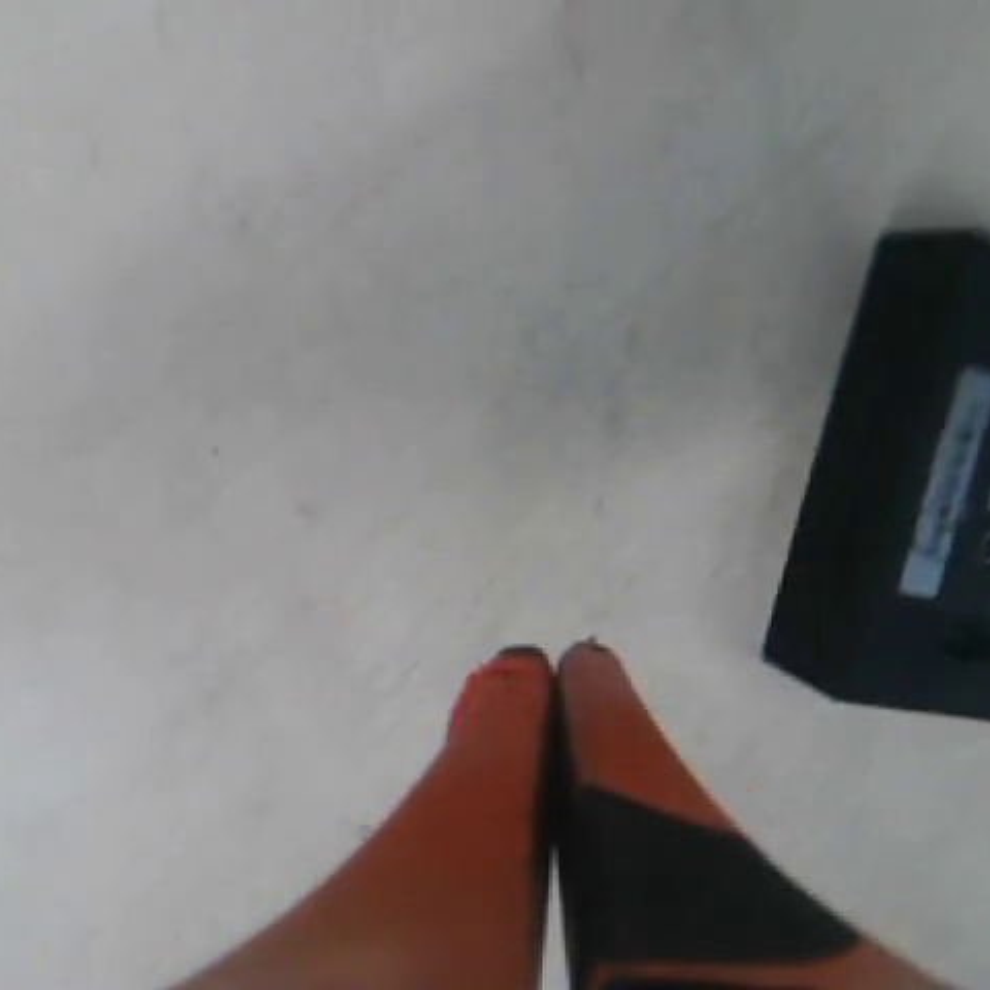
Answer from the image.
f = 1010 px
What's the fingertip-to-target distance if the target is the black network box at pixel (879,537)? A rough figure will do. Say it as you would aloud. Three inches.
